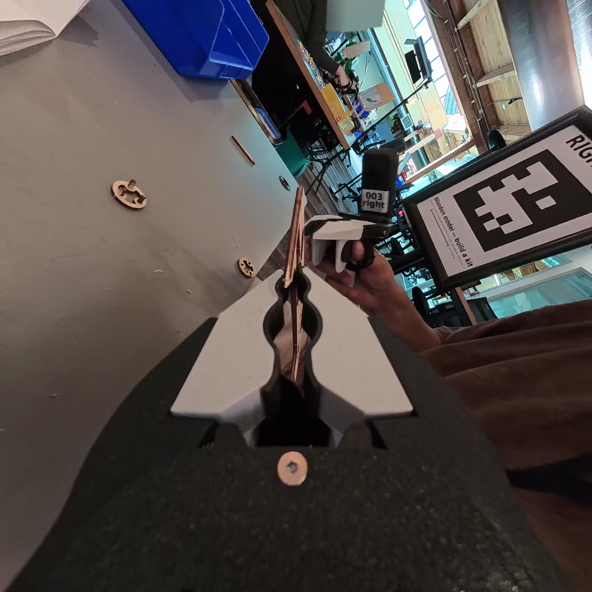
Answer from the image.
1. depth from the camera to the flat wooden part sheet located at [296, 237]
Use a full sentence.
The distance between the camera and the flat wooden part sheet located at [296, 237] comes out to 12.6cm.
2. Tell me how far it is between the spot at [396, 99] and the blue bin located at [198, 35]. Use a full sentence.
A string stretched from the spot at [396, 99] to the blue bin located at [198, 35] would measure 615.9cm.
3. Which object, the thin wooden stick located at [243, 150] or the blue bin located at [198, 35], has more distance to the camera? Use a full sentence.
Comparing how far the thin wooden stick located at [243, 150] and the blue bin located at [198, 35] are from the camera, the farther is the thin wooden stick.
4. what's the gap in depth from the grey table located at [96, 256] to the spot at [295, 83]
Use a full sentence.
The difference in camera distance, the spot at [295, 83] minus the grey table located at [96, 256], is 122.2cm.
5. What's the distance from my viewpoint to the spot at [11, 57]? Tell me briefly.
The spot at [11, 57] sits 17.8cm from the camera.
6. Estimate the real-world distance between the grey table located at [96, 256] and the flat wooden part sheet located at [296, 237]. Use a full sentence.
The vector from the grey table located at [96, 256] to the flat wooden part sheet located at [296, 237] has a length of 14.5cm.
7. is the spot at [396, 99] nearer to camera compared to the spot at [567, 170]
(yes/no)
No
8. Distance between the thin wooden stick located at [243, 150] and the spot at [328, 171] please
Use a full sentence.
The distance from the thin wooden stick located at [243, 150] to the spot at [328, 171] is 409.3cm.
